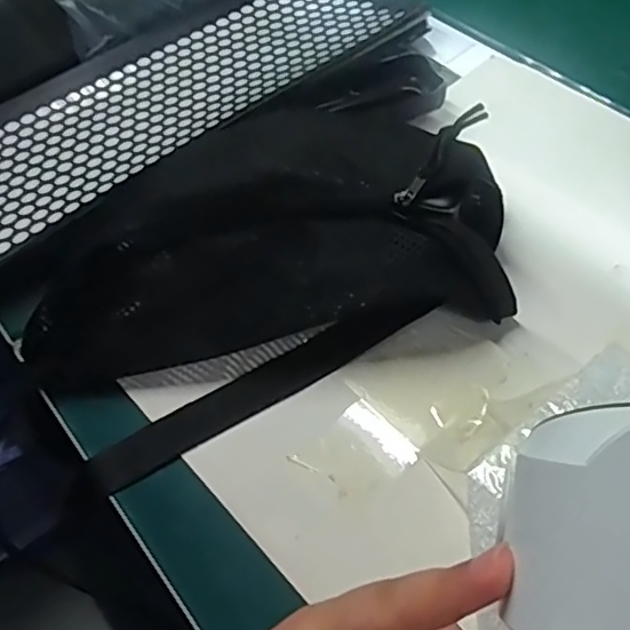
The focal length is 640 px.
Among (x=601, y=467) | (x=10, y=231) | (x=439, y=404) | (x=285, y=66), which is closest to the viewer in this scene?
(x=601, y=467)

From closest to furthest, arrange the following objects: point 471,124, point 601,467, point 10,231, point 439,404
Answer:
point 601,467
point 439,404
point 471,124
point 10,231

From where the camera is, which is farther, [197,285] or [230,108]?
[230,108]

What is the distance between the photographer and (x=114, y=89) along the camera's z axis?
1.577 ft

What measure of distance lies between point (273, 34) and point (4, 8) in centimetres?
24.3

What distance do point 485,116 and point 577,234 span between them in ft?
0.285

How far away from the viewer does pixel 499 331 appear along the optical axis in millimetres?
340

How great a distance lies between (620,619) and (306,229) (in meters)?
0.246

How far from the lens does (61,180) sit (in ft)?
1.440

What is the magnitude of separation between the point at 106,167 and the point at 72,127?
0.179 ft

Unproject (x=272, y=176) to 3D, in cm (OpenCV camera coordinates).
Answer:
(-2.2, -7.4, 34.9)

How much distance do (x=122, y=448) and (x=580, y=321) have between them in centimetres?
25.1

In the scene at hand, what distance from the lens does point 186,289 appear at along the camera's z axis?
367 mm

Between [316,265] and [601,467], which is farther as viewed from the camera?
[316,265]

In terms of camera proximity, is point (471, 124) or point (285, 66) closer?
point (471, 124)

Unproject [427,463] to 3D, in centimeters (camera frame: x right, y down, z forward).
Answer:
(5.5, 7.2, 31.0)

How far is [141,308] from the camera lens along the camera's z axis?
1.214ft

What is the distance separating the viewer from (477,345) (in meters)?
0.340

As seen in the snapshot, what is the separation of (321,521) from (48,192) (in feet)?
0.907

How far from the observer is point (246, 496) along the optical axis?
32.2 cm

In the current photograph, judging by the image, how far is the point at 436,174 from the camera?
0.336 meters

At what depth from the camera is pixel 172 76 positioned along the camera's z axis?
48.3 centimetres

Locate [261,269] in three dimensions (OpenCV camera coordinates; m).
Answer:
(-0.029, -0.025, 0.363)
